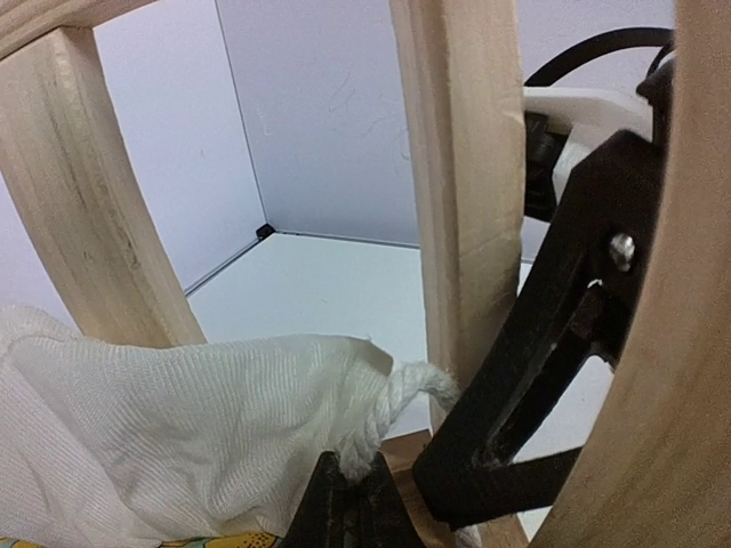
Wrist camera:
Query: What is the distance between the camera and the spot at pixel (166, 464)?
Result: roughly 4.4 in
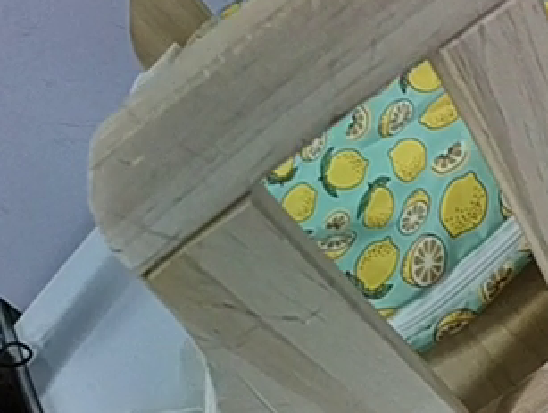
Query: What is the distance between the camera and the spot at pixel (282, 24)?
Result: roughly 4.0 in
